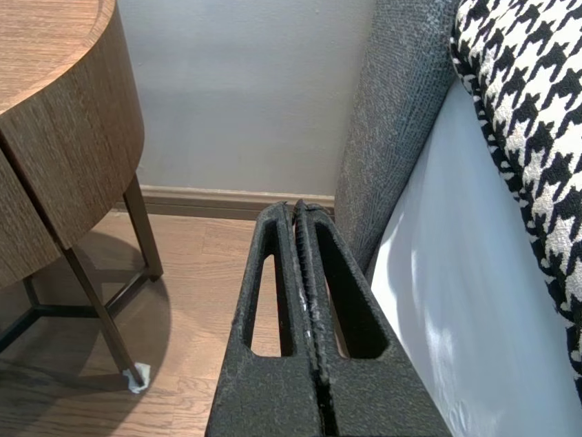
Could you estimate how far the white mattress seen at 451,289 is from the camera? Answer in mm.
316 millimetres

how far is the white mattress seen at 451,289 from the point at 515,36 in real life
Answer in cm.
17 centimetres

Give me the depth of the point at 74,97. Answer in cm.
31 centimetres

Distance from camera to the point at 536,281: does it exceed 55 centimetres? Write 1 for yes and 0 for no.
0

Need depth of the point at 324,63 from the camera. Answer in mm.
660 millimetres

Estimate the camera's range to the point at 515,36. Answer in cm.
21 centimetres

